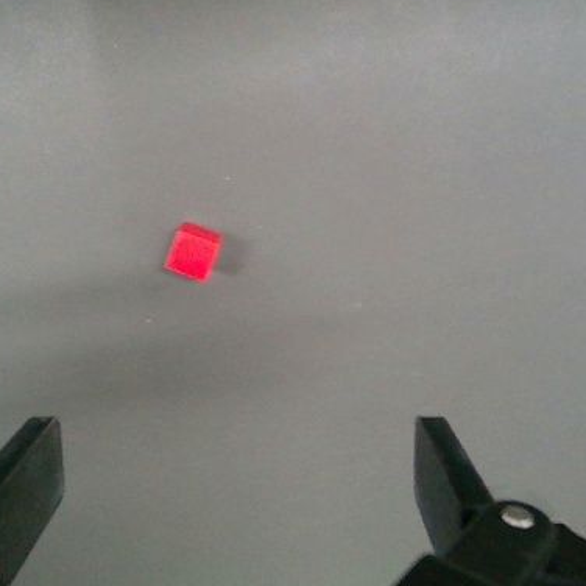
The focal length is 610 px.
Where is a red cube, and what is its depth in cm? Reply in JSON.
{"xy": [194, 248], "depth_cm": 50.8}
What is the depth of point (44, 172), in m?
0.523
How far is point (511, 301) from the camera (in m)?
0.547
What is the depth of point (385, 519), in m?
0.593
